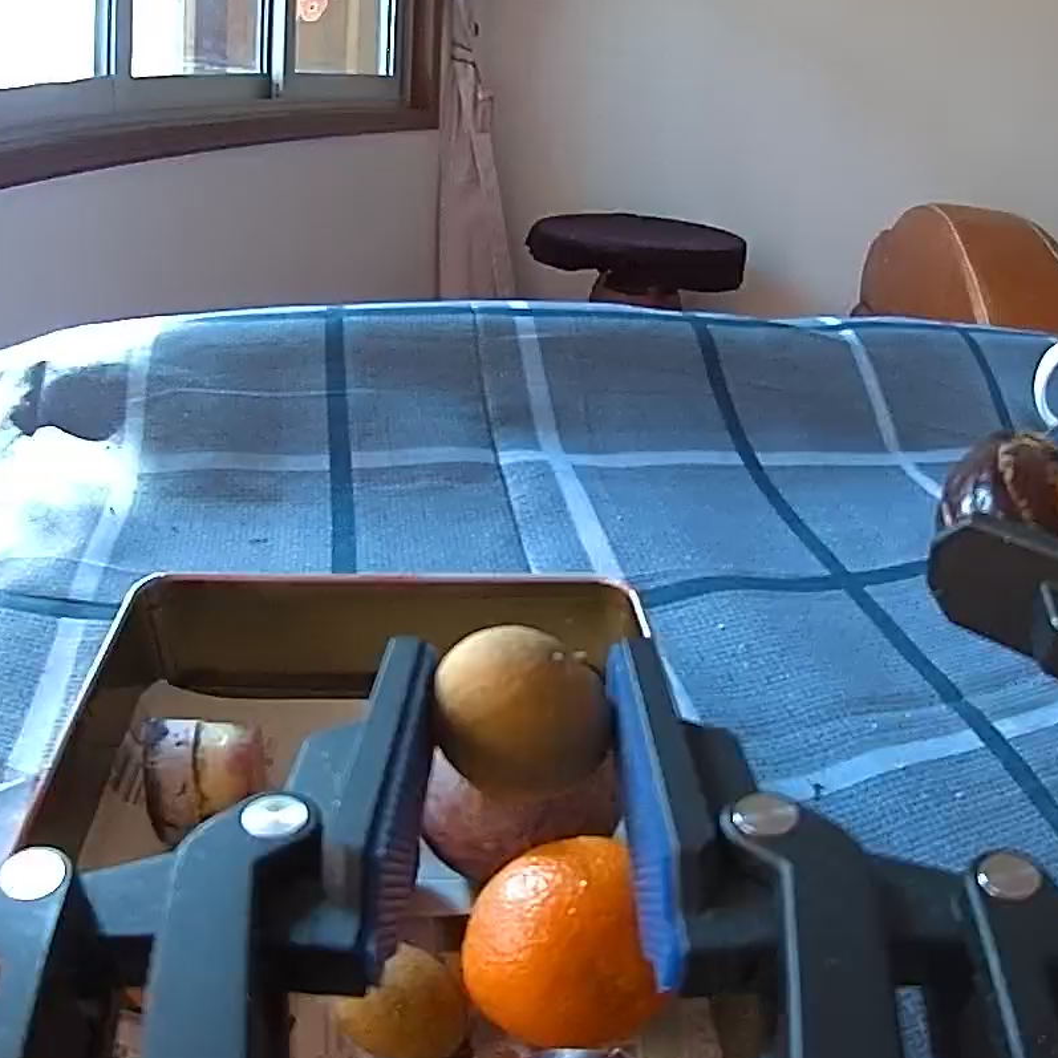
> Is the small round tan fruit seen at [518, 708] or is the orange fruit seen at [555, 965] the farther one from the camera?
orange fruit
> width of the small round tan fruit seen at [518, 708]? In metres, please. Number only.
0.024
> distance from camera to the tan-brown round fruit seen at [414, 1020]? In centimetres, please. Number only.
13.6
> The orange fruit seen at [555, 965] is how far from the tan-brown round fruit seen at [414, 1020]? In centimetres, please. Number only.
3.5
